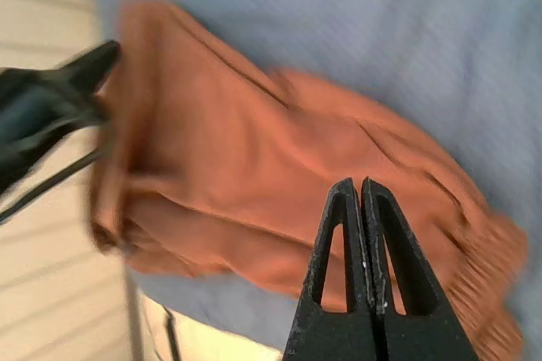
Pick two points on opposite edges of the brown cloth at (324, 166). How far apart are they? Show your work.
Real size ≈ 19.2 cm
Endpoints: (286, 294), (348, 91)
Apparent size = √((348 − 286)² + (294 − 91)²) = 212 px
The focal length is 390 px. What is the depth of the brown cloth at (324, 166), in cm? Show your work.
Depth = focal length × real size / apparent size = 390 × 19.2 / 212 = 35.3 cm
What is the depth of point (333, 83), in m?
0.35
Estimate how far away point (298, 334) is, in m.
0.07
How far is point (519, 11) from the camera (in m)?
0.28
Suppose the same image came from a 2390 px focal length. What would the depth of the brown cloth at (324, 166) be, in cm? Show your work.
Depth = focal length × real size / apparent size = 2390 × 19.2 / 212 = 216.5 cm
